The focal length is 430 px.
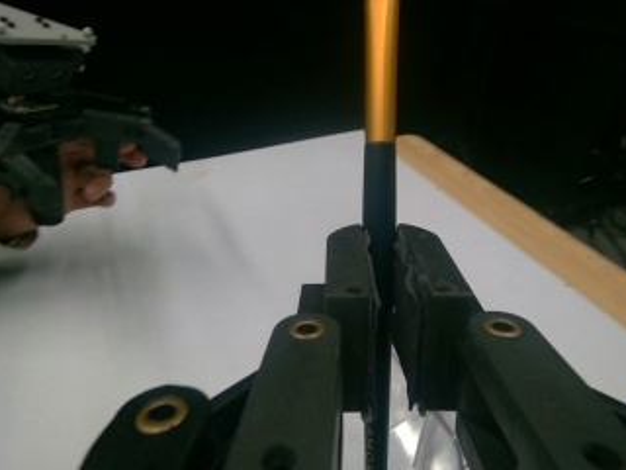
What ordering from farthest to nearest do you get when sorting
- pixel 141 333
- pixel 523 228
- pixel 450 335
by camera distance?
pixel 523 228, pixel 141 333, pixel 450 335

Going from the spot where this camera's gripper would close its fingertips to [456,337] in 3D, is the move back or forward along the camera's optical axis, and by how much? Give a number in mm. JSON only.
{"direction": "back", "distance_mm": 40}

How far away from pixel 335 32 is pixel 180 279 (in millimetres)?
918

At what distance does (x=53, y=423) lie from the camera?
0.960 ft

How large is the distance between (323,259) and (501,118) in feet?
4.156

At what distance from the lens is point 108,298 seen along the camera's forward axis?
0.386 meters

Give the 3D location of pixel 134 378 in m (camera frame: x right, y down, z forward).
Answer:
(-0.130, 0.105, 0.319)

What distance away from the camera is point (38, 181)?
26.1cm

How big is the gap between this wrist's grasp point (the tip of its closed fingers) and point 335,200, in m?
0.403

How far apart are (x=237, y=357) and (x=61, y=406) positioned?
0.120 m

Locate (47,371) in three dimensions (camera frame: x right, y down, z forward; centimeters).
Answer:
(-19.5, 10.0, 32.6)

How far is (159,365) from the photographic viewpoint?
32.9 centimetres

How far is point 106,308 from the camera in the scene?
377 mm

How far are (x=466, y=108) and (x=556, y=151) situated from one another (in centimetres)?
35.7

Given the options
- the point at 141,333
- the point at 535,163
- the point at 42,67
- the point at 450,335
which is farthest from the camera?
the point at 535,163

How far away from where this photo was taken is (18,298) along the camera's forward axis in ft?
1.270

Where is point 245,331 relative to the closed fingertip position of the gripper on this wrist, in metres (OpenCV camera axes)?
(-0.072, 0.073, 0.242)

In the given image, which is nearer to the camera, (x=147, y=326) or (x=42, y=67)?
(x=42, y=67)

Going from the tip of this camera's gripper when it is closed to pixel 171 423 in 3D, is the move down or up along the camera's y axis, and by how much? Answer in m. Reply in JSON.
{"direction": "down", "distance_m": 0.017}

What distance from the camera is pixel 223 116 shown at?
105.5 centimetres

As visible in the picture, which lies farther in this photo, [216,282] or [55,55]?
[216,282]

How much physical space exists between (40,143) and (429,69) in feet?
4.207

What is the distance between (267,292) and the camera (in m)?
0.390

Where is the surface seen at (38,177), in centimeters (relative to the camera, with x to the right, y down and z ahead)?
(-16.2, -3.4, 26.2)

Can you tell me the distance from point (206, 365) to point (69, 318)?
13.2cm

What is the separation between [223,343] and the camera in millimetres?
344

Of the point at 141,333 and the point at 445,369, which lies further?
the point at 141,333
